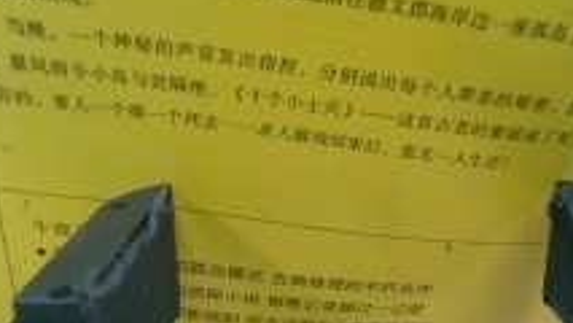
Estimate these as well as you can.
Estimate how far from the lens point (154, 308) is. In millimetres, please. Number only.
83

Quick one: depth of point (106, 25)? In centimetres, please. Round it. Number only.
9

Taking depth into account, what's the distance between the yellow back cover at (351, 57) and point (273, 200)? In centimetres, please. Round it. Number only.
3

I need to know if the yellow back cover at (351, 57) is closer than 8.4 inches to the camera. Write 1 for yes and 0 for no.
1

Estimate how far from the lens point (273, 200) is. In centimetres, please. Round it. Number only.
11

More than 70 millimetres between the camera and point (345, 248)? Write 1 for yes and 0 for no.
1

